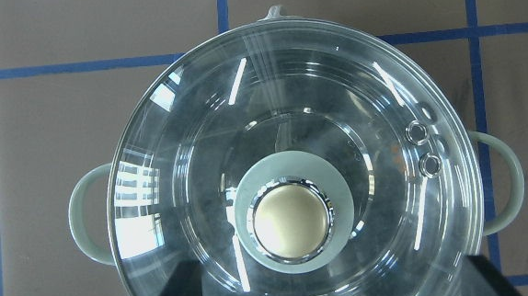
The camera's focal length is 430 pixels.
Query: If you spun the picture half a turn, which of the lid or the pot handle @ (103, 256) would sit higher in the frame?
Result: the pot handle
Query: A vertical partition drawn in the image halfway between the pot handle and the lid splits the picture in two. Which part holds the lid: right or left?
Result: right
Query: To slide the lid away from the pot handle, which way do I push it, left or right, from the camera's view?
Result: right
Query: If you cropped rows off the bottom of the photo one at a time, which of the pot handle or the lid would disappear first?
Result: the pot handle
